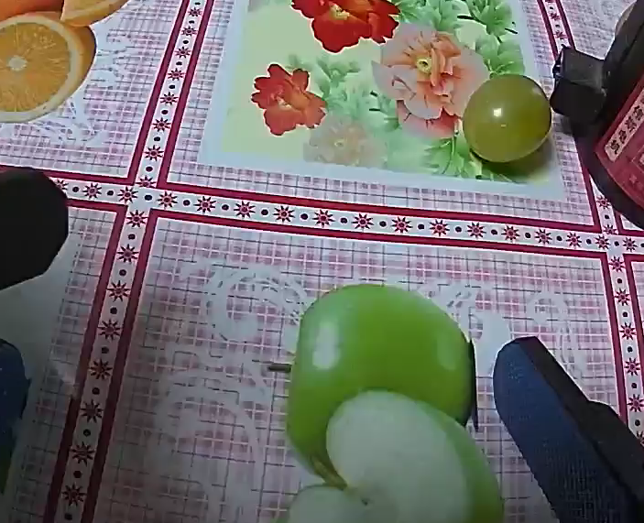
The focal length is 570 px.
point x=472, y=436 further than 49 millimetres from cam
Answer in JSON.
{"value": true}
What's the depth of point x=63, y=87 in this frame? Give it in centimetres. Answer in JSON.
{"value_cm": 14.4}
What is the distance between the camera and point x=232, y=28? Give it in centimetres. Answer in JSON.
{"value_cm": 16.0}
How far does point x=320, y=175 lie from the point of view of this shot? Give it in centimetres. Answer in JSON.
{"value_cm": 13.9}
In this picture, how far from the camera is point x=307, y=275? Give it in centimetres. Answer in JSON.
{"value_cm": 12.7}
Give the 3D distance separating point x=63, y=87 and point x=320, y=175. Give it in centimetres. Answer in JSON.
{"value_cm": 7.9}
